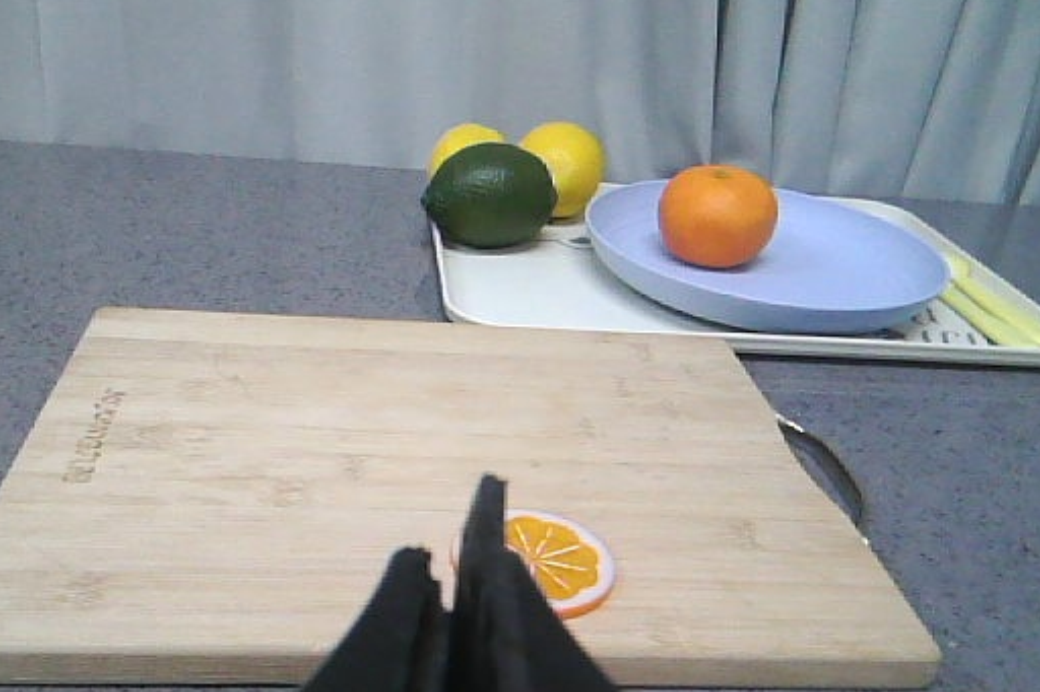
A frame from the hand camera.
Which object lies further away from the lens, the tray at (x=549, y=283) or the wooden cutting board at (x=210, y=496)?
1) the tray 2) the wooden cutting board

1)

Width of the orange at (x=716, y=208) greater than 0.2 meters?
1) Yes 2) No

2)

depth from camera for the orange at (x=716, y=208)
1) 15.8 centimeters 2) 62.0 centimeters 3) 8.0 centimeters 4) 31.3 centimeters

2)

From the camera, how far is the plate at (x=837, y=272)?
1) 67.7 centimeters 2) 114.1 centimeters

1)

